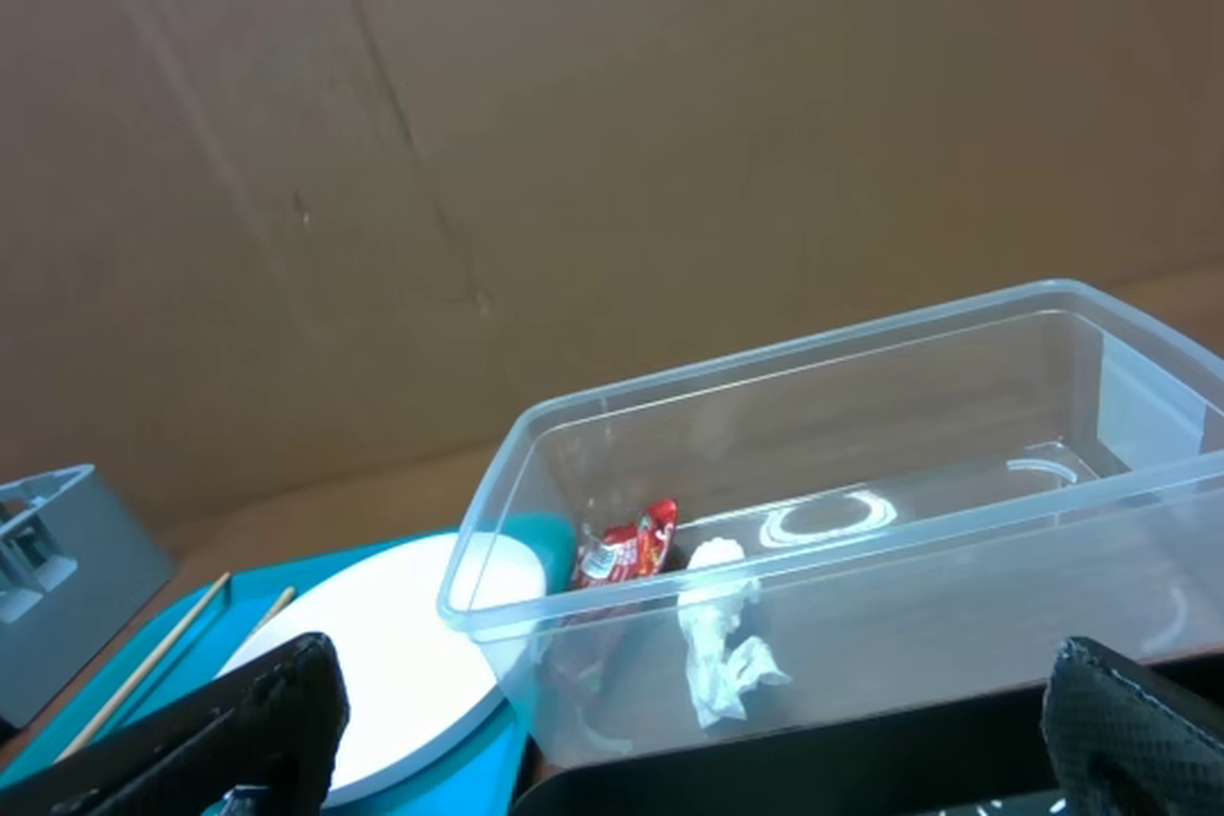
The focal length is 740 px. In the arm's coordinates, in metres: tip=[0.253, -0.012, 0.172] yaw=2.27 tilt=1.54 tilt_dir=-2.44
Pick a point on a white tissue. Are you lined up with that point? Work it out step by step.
White tissue: pixel (726, 672)
Going straight down, the gripper lands: below the image
Gap right in the image ≈ -0.024 m
Gap up in the image ≈ 0.139 m
Image right, in the arm's axes = (cos(yaw), sin(yaw)) = (cos(2.27), sin(2.27)) = (-0.644, 0.765)
Image up, in the arm's axes = (-sin(yaw), cos(yaw)) = (-0.765, -0.644)
Move = gap right × image right + gap up × image up = -0.024 × (-0.644, 0.765) + 0.139 × (-0.765, -0.644) = (-0.091, -0.108) m
Goal = tip + move = (0.253, -0.012) + (-0.091, -0.108) = (0.162, -0.120) m
Length of the move = √((-0.091)² + (-0.108)²) = 0.141 m
Lined up (within 0.02 m)? 0.141 ≥ 0.02, so no
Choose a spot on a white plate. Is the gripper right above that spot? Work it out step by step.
White plate: pixel (422, 694)
Going straight down, the gripper lands: below the image
Gap right in the image ≈ -0.190 m
Gap up in the image ≈ 0.199 m
Image right, in the arm's axes = (cos(yaw), sin(yaw)) = (cos(2.27), sin(2.27)) = (-0.644, 0.765)
Image up, in the arm's axes = (-sin(yaw), cos(yaw)) = (-0.765, -0.644)
Move = gap right × image right + gap up × image up = -0.190 × (-0.644, 0.765) + 0.199 × (-0.765, -0.644) = (-0.030, -0.274) m
Goal = tip + move = (0.253, -0.012) + (-0.030, -0.274) = (0.223, -0.286) m
Length of the move = √((-0.030)² + (-0.274)²) = 0.276 m
Lined up (within 0.02 m)? 0.276 ≥ 0.02, so no
